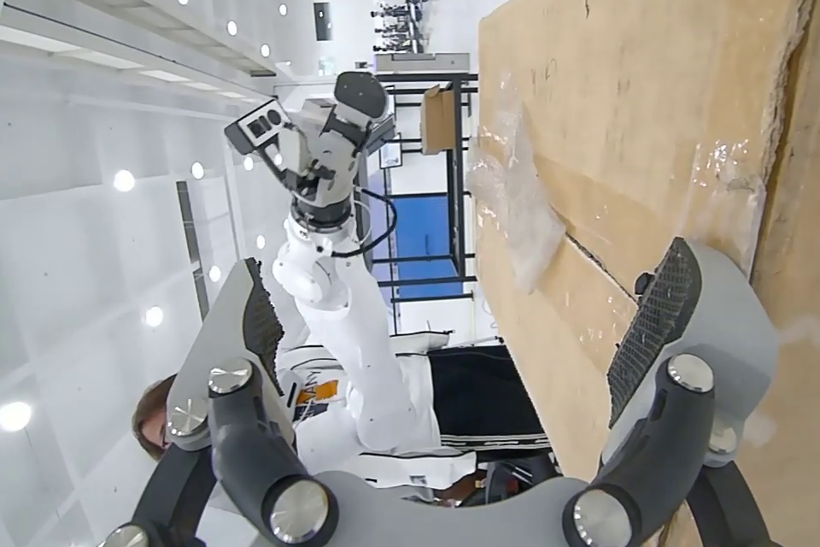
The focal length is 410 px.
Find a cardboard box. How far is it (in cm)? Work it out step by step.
Location: (438, 106)
Edges: (438, 86), (438, 152)
Span in the image = 152 - 86 = 66 px
Real span: about 23.6 cm
Distance from the camera = focal length * real span / span in the image = 410 * 23.6 / 66 = 146.6 cm
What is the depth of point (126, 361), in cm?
355.5
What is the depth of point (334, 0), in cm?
532.0
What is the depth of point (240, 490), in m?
0.062
